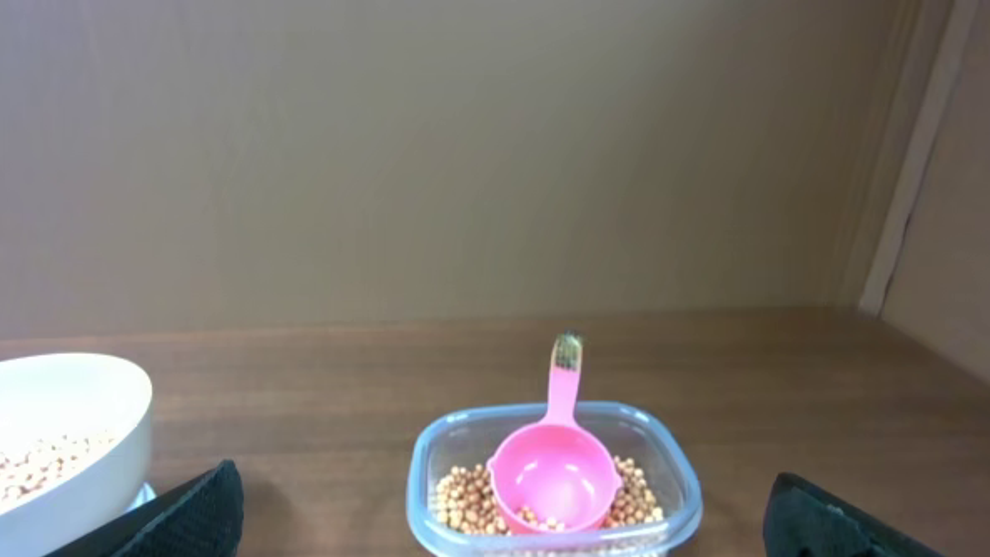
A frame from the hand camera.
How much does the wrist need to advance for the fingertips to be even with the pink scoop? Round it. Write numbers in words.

Eight inches.

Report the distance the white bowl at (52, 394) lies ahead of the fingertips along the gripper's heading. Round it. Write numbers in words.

Nine inches.

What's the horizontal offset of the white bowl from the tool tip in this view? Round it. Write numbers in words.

Left: twelve inches.

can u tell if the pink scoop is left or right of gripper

Right.

